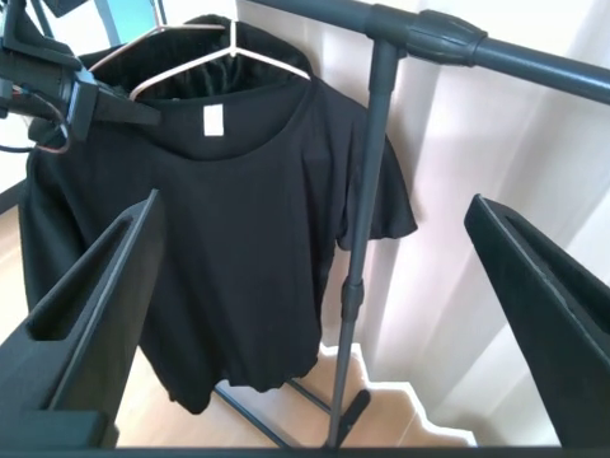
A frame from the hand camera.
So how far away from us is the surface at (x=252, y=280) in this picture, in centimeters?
60.9 cm
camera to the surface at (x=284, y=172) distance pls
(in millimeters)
512 mm
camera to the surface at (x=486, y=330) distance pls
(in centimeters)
84.7 cm
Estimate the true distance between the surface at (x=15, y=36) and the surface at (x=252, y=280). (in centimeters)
40.9 cm
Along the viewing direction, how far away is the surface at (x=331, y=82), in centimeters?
68.0 cm
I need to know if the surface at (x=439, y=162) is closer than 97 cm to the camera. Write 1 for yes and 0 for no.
1
